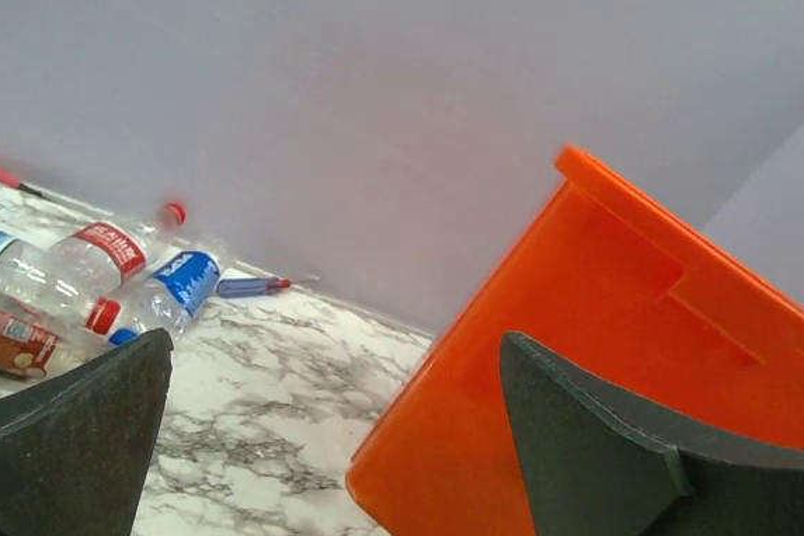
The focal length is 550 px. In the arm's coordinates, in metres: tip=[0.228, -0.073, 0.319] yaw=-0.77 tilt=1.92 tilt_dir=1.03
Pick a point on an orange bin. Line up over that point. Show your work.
Orange bin: pixel (609, 281)
Spot straight below the gripper: below the picture
Offset right in the picture ≈ 0.209 m
Offset up in the picture ≈ 0.225 m
Picture right, in the arm's axes = (cos(yaw), sin(yaw)) = (cos(-0.77), sin(-0.77)) = (0.718, -0.696)
Picture up, in the arm's axes = (-sin(yaw), cos(yaw)) = (0.696, 0.718)
Move = offset right × picture right + offset up × picture up = 0.209 × (0.718, -0.696) + 0.225 × (0.696, 0.718) = (0.307, 0.016) m
Target = tip + move = (0.228, -0.073) + (0.307, 0.016) = (0.535, -0.057) m
Distance to move = √(0.307² + 0.016²) = 0.307 m
Lined up already (within 0.02 m)? 0.307 ≥ 0.02, so no
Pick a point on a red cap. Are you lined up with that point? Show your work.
Red cap: pixel (107, 309)
Spot straight below the gripper: below the picture
Offset right in the picture ≈ -0.104 m
Offset up in the picture ≈ 0.305 m
Picture right, in the arm's axes = (cos(yaw), sin(yaw)) = (cos(-0.77), sin(-0.77)) = (0.718, -0.696)
Picture up, in the arm's axes = (-sin(yaw), cos(yaw)) = (0.696, 0.718)
Move = offset right × picture right + offset up × picture up = -0.104 × (0.718, -0.696) + 0.305 × (0.696, 0.718) = (0.138, 0.291) m
Target = tip + move = (0.228, -0.073) + (0.138, 0.291) = (0.366, 0.218) m
Distance to move = √(0.138² + 0.291²) = 0.322 m
Lined up (within 0.02 m)? 0.322 ≥ 0.02, so no
